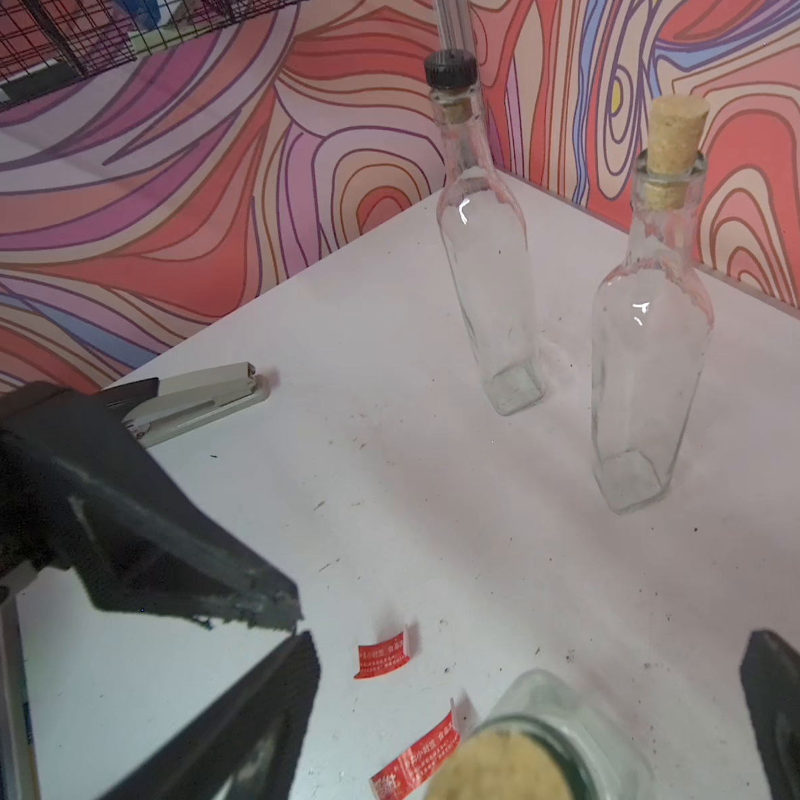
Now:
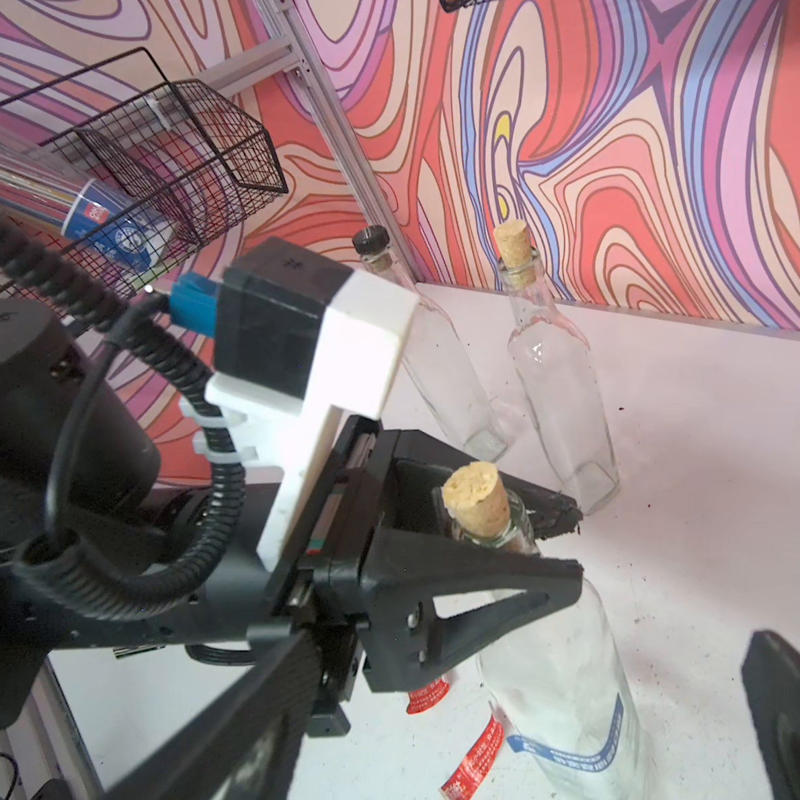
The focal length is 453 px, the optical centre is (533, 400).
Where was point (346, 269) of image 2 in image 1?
moved
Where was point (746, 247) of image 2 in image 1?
out of view
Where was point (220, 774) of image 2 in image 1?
on the gripper
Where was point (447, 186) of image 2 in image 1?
[554, 48]
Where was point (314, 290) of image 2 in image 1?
moved
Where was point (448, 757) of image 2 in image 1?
[388, 741]
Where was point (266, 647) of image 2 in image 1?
moved
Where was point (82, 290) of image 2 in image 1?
moved
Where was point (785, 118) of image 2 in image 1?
out of view
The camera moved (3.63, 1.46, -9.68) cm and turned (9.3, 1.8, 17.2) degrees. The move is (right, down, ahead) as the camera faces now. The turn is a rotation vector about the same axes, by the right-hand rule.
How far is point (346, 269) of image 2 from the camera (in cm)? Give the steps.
In image 1: it moved, so can't triangulate
Depth ≈ 13.5 cm
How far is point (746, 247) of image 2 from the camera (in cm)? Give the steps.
In image 1: out of view, so can't triangulate
Depth ≈ 53.6 cm
